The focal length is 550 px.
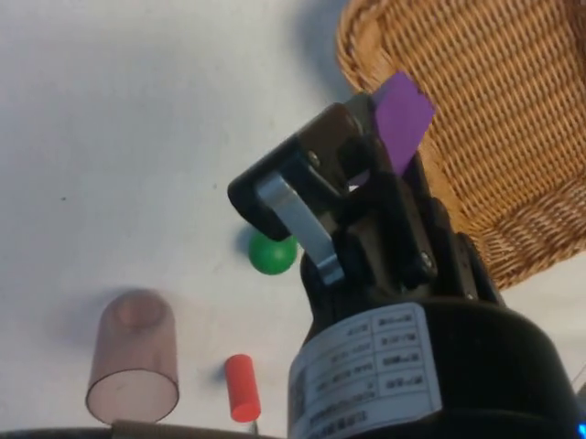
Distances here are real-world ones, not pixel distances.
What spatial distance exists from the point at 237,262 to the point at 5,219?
18.8cm

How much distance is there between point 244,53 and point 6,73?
0.16 metres

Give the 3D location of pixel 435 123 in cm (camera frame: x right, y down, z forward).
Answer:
(11.3, -8.5, 44.9)

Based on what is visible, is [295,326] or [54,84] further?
[295,326]

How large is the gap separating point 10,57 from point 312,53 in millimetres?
204

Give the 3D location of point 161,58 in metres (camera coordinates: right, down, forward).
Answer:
(-0.092, -0.118, 0.389)

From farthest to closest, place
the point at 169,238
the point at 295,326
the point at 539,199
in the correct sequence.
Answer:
the point at 295,326
the point at 539,199
the point at 169,238

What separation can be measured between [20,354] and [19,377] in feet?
0.10

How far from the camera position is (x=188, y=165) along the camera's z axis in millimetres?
438

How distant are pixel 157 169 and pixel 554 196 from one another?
0.35 m

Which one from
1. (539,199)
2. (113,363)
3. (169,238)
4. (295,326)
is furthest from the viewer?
(295,326)

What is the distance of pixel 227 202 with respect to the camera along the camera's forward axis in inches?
18.27

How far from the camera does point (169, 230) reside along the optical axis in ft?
1.54

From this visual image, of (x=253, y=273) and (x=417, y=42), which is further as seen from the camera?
(x=253, y=273)

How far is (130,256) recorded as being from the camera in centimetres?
47.7

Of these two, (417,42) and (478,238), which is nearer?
(417,42)

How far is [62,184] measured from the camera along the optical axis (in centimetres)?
42.8

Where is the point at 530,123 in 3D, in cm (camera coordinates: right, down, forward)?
(19.6, -8.8, 46.6)

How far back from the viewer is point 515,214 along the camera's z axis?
52.0 centimetres

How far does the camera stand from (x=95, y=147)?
0.42 meters

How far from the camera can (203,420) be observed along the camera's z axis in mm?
617

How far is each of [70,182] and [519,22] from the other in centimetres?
35.7

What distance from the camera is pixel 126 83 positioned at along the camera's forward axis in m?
0.39
